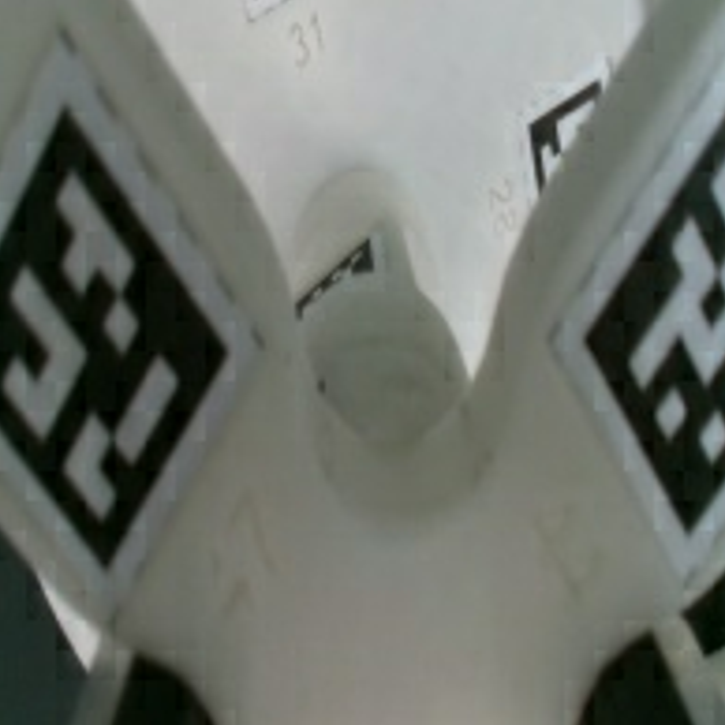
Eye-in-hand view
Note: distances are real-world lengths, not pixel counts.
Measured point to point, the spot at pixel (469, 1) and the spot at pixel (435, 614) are 0.115 m apart.
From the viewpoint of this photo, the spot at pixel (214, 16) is 0.154 m away.
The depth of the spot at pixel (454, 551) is 0.066 m.
